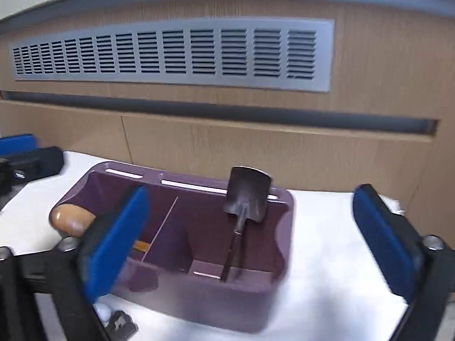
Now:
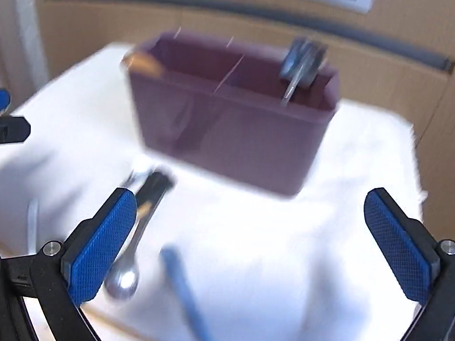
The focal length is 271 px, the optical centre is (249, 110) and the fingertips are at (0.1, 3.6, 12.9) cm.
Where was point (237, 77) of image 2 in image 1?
[175, 223]
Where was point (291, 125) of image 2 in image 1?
[240, 293]
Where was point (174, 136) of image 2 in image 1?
[126, 277]
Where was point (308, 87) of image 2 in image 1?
[260, 221]
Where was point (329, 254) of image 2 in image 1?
out of view
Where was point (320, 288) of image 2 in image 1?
out of view
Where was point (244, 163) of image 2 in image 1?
[200, 313]
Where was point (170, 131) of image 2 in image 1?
[120, 274]
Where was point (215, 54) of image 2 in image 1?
[150, 191]
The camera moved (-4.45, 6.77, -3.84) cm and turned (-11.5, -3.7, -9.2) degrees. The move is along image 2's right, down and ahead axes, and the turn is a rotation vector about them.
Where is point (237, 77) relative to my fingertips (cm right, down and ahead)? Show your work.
Same point in image 1: (175, 223)
Lens distortion: too large to triangulate
Depth by eye ≈ 26.7 cm
Right of the camera = (x − centre x) × depth ÷ focal length = (237 − 249) × 26.7 ÷ 271 = -1.2 cm
Down from the camera = (y − centre y) × depth ÷ focal length = (77 − 110) × 26.7 ÷ 271 = -3.3 cm
Offset = (right, down, depth) − fingertips = (-1.2, -3.3, 26.7) − (0.1, 3.6, 12.9) = (-1.3, -6.9, 13.8) cm
Between the fingers? no
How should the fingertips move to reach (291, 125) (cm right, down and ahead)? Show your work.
Same point in image 1: (240, 293)
Lens distortion: too large to triangulate
Depth by eye ≈ 19.5 cm
Right of the camera = (x − centre x) × depth ÷ focal length = (291 − 249) × 19.5 ÷ 271 = 3.0 cm
Down from the camera = (y − centre y) × depth ÷ focal length = (125 − 110) × 19.5 ÷ 271 = 1.1 cm
Offset = (right, down, depth) − fingertips = (3.0, 1.1, 19.5) − (0.1, 3.6, 12.9) = (2.9, -2.5, 6.6) cm
Between the fingers? no
